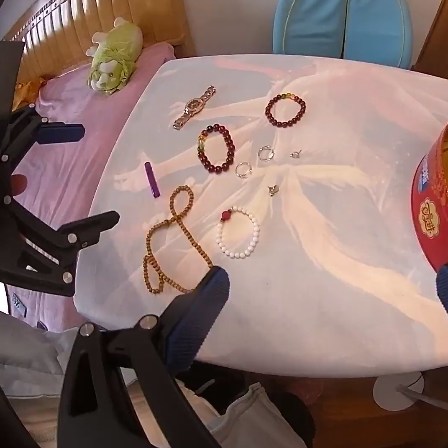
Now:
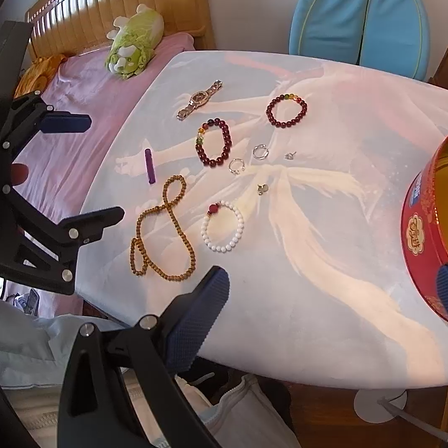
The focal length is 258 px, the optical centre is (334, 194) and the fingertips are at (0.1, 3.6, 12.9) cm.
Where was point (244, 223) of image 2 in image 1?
[260, 225]
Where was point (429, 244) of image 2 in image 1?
[445, 225]
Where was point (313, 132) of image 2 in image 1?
[314, 129]
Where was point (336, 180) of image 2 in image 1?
[344, 174]
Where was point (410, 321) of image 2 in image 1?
[432, 302]
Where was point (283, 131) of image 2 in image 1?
[285, 130]
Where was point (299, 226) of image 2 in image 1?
[314, 222]
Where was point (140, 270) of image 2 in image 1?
[157, 288]
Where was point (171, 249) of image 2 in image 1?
[187, 262]
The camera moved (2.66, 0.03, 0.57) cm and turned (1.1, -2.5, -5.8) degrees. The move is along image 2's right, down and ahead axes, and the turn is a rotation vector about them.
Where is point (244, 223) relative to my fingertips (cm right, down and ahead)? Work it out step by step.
Same point in image 1: (260, 225)
Lens distortion: small
Without the rotation = (260, 225) rotated by (-1.1, 2.5, 5.8) degrees = (269, 223)
Shift in x = 269 - 244 = 25 px
Pixels from centre = 269 - 334 = -65 px
Depth = (focal length * move right - pixels from centre * move ahead) / shift = (258 * 2.66 - (-65) * 0.57) / 25 = (686.28 - (-37.05)) / 25 = 723.33 / 25 = 28.9 cm
Right of the camera ~ -10.6 cm
Down from the camera ~ 3.4 cm
Offset = (right, down, depth) - fingertips = (-10.6, 3.4, 28.9) - (0.1, 3.6, 12.9) = (-10.7, -0.2, 16.0) cm
Between the fingers? no
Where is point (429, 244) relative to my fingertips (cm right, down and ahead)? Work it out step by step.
Same point in image 1: (445, 225)
Lens distortion: small
Without the rotation = (445, 225) rotated by (-1.1, 2.5, 5.8) degrees = (455, 243)
Shift in x = 455 - 429 = 26 px
Pixels from centre = 455 - 334 = 121 px
Depth = (focal length * move right - pixels from centre * move ahead) / shift = (258 * 2.66 - 121 * 0.57) / 26 = (686.28 - 68.97) / 26 = 617.31 / 26 = 23.7 cm
Right of the camera ~ 9.3 cm
Down from the camera ~ 4.9 cm
Offset = (right, down, depth) - fingertips = (9.3, 4.9, 23.7) - (0.1, 3.6, 12.9) = (9.2, 1.3, 10.8) cm
Between the fingers? no
